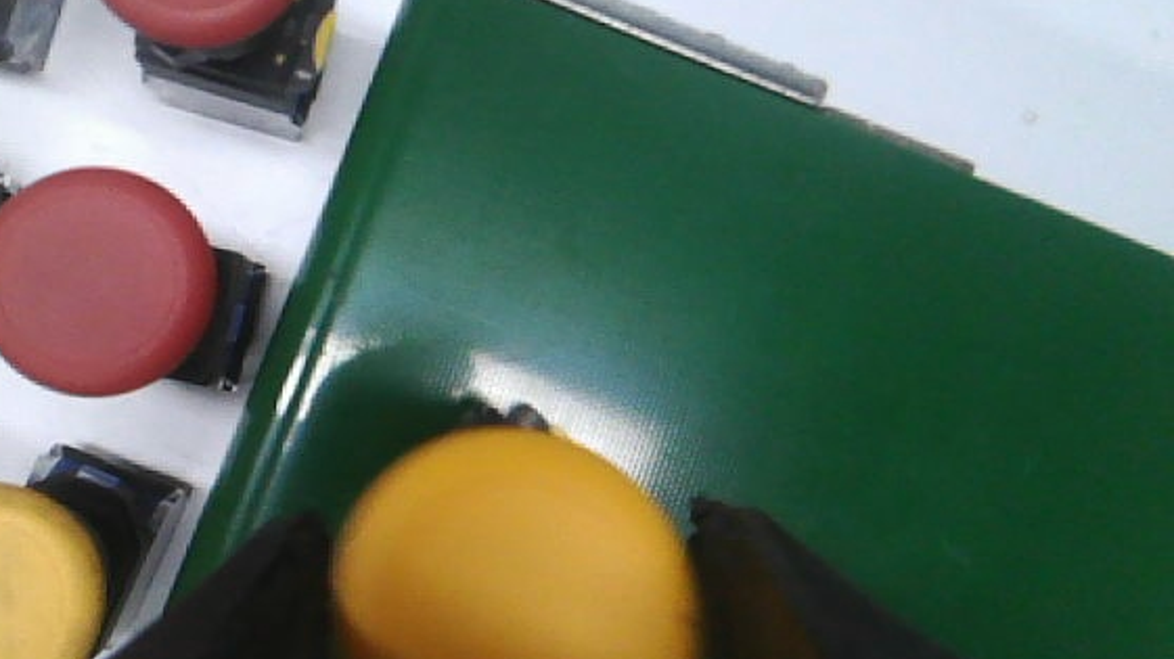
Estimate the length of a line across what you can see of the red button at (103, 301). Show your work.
Actual size ~ 3.7 cm
Edges: (43, 180), (145, 384)
Size in pixels = sqrt((145 - 43)**2 + (384 - 180)**2) = 228 px
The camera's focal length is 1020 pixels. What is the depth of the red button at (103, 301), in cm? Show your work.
Distance = focal length * actual size / size in pixels = 1020 * 3.7 / 228 = 16.6 cm
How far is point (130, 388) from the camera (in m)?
0.172
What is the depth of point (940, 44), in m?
0.268
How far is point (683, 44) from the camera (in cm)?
18.7
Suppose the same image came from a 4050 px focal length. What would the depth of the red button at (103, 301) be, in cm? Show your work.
Distance = focal length * actual size / size in pixels = 4050 * 3.7 / 228 = 65.7 cm
